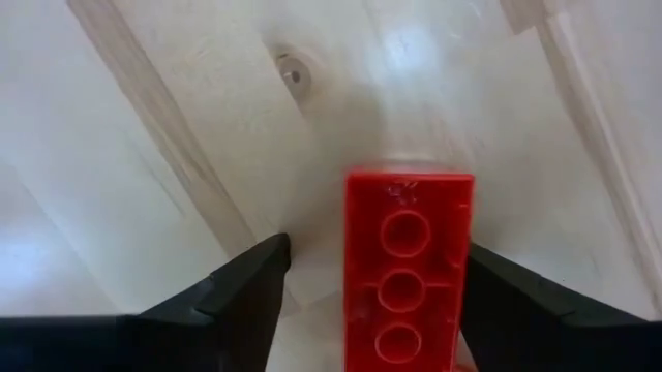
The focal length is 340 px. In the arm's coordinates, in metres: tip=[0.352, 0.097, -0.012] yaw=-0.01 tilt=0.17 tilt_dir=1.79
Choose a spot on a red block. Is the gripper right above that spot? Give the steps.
Red block: at (408, 207)
Spot straight below the gripper: (364, 247)
Offset right in the image: about 0.009 m
Offset up in the image: about 0.020 m
Image right, in the arm's axes = (cos(yaw), sin(yaw)) = (cos(-0.01), sin(-0.01)) = (1.000, -0.010)
Image up, in the arm's axes = (-sin(yaw), cos(yaw)) = (0.010, 1.000)
Move = offset right * image right + offset up * image up = 0.009 * (1.000, -0.010) + 0.020 * (0.010, 1.000) = (0.009, 0.020) m
Goal = tip + move = (0.352, 0.097) + (0.009, 0.020) = (0.361, 0.117) m
Length of the move = sqrt(0.009^2 + 0.020^2) = 0.022 m
Lined up (within 0.02 m)? 0.022 >= 0.02, so no
